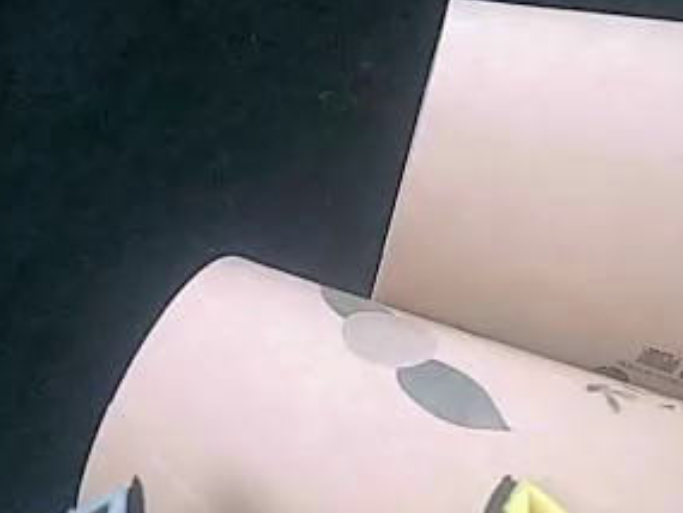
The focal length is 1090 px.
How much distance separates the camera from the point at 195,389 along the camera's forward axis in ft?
0.460

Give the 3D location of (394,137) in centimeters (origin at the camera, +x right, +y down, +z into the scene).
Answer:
(1.0, -2.3, 21.7)

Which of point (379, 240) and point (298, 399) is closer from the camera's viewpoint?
point (298, 399)

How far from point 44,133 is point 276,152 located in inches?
1.76

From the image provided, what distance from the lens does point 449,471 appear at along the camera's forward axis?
5.30 inches

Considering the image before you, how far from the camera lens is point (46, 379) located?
0.636 feet

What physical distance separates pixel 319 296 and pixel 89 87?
8.3 cm

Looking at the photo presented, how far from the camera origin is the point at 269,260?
0.676 ft

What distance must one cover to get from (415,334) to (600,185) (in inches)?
1.42

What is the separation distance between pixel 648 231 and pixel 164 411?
2.92 inches

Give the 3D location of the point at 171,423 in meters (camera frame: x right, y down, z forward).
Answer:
(-0.022, 0.021, 0.139)

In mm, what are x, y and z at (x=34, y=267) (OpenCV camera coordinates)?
(-57, 2, 200)

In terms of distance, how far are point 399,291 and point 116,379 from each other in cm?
5.8

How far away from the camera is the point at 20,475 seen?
0.188m

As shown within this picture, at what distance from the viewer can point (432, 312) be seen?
173mm

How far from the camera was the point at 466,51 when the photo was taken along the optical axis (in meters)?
0.171

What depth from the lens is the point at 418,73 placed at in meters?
0.222

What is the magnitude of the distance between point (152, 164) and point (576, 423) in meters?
0.102

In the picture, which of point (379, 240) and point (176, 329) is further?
point (379, 240)

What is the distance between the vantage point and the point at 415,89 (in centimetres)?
22.1
